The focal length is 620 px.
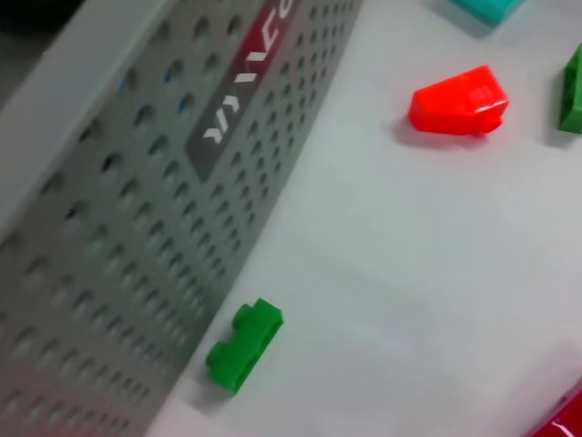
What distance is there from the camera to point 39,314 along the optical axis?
102mm

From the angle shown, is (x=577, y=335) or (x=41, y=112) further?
(x=577, y=335)

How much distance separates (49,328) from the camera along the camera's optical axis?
0.107 metres

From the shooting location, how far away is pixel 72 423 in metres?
0.136

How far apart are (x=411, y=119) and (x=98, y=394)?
0.545 ft

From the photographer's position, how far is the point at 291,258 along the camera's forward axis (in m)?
0.235

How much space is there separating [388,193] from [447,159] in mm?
28

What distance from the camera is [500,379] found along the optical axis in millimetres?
216

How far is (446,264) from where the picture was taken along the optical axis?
9.14 inches

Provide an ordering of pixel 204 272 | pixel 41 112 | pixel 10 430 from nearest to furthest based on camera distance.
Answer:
pixel 41 112
pixel 10 430
pixel 204 272

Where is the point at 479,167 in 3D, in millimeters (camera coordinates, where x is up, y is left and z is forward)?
(20, -74, 247)

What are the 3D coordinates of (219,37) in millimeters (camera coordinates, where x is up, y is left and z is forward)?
(35, 14, 121)

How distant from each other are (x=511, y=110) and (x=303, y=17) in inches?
4.87

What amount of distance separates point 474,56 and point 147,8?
0.212 meters

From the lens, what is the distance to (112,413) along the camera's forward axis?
0.158m

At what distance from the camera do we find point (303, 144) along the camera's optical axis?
23.5 centimetres

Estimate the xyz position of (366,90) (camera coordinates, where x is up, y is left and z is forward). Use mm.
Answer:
(54, -32, 262)

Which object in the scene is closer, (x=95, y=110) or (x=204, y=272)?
(x=95, y=110)

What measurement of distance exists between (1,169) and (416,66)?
0.721 ft

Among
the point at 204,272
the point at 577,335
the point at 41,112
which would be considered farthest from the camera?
the point at 577,335

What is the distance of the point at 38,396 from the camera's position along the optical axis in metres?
0.114

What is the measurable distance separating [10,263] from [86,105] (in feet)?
0.092
